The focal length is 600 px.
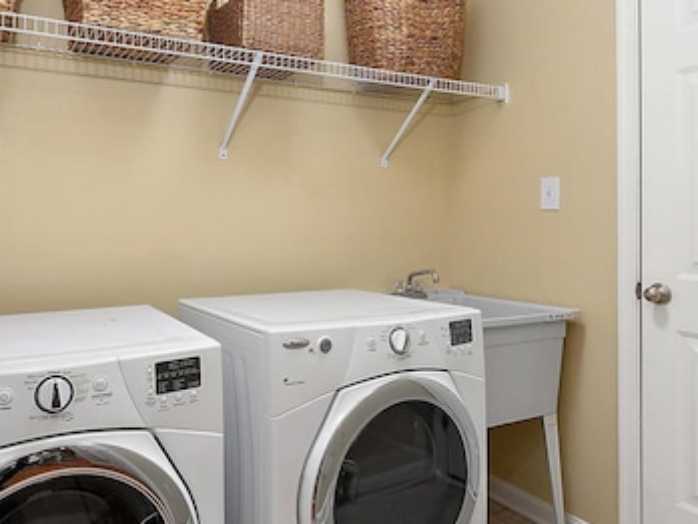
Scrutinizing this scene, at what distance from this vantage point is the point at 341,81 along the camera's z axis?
7.93ft

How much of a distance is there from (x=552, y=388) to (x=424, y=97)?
3.89 feet

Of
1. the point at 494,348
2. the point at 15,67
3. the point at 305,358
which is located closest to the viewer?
the point at 305,358

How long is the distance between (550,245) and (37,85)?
6.26 feet

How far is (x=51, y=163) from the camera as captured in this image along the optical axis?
6.04 ft

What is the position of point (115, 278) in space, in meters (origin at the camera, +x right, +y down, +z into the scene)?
(-0.79, 0.05, 1.98)

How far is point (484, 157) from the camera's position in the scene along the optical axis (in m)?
2.63

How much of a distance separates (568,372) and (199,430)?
1.53m

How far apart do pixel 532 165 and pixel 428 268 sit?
643 mm

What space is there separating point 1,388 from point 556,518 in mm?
1921

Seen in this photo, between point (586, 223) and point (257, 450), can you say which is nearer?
point (257, 450)

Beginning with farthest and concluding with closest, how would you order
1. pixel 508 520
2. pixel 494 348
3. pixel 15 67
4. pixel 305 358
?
pixel 508 520 > pixel 494 348 > pixel 15 67 > pixel 305 358

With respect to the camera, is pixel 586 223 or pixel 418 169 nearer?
pixel 586 223

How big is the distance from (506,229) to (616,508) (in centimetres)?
106

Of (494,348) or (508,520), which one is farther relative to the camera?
(508,520)

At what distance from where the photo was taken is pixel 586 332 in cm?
228

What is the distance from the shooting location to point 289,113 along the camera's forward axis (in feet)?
7.63

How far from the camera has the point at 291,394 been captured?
146 centimetres

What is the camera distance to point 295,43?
1992 mm

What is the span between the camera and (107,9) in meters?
1.60

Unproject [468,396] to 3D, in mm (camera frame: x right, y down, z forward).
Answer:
(324, 367, 1747)

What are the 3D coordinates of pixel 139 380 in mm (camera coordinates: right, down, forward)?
(-441, 245, 1253)

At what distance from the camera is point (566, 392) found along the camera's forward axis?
2.37 m
